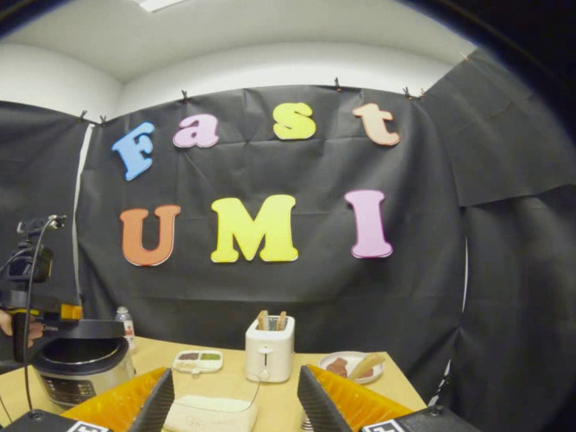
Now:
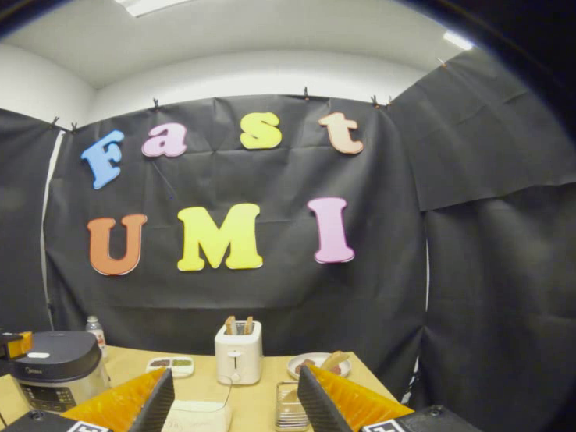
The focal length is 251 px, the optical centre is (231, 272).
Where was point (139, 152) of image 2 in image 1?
[170, 143]
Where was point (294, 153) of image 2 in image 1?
[329, 144]
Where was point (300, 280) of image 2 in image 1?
[336, 274]
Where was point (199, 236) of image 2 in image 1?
[233, 228]
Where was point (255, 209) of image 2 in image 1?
[290, 200]
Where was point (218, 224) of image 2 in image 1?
[252, 216]
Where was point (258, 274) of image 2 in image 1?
[294, 268]
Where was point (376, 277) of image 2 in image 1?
[414, 274]
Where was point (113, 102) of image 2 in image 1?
[141, 95]
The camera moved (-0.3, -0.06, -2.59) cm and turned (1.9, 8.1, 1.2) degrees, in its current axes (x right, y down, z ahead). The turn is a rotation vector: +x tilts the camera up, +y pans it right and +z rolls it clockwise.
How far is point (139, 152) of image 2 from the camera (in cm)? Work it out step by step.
Match in image 1: (170, 143)
Lens distortion: too large to triangulate
Estimated depth ≈ 105.6 cm
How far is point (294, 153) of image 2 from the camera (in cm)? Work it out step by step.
Match in image 1: (329, 144)
Lens distortion: too large to triangulate
Estimated depth ≈ 102.3 cm
